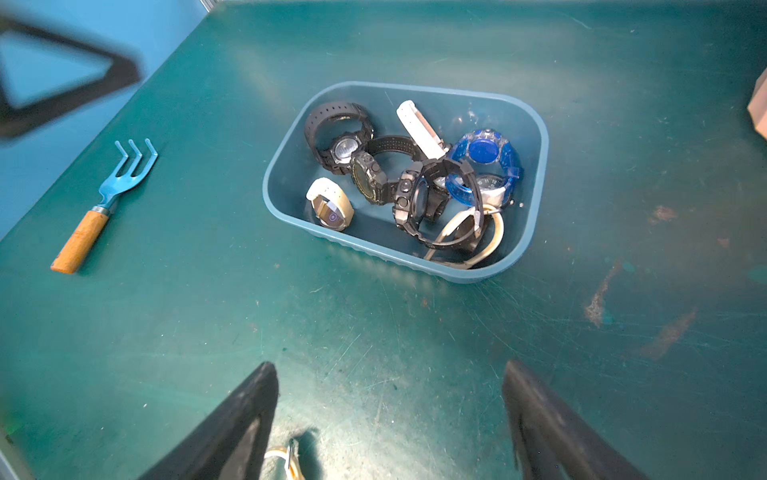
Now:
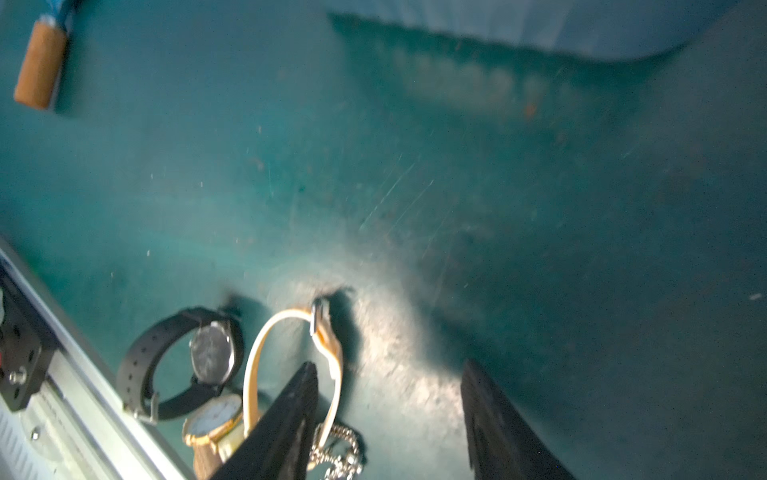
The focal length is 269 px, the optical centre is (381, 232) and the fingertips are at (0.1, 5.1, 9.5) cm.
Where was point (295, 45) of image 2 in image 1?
[287, 249]
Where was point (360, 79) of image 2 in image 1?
[329, 274]
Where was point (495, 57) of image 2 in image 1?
[406, 269]
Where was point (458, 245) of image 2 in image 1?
[387, 391]
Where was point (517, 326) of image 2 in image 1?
[424, 450]
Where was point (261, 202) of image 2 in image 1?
[252, 359]
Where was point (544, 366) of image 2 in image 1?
out of view
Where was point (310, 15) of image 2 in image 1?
[299, 231]
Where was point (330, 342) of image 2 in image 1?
[298, 476]
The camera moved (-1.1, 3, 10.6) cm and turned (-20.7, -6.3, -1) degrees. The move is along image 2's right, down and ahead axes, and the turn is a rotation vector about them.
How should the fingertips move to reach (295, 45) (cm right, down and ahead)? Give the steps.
Match in image 1: (287, 249)
Lens distortion: small, but non-square pixels can throw off triangulation
Depth by eye ~ 19.2 cm
Right of the camera ~ -6.2 cm
Down from the camera ~ -12.4 cm
From the fingertips = (right, down, depth) - fingertips = (-6.2, -12.4, 19.2) - (0.1, 5.1, 9.5) = (-6.3, -17.5, 9.7) cm
If I closed now, would that point be between the fingertips? no
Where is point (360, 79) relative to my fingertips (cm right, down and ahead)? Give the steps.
Match in image 1: (329, 274)
Lens distortion: small, but non-square pixels can throw off triangulation
Depth by eye ~ 17.3 cm
Right of the camera ~ -1.4 cm
Down from the camera ~ -9.2 cm
From the fingertips = (right, down, depth) - fingertips = (-1.4, -9.2, 17.3) - (0.1, 5.1, 9.5) = (-1.5, -14.3, 7.8) cm
If I closed now, would that point be between the fingertips? no
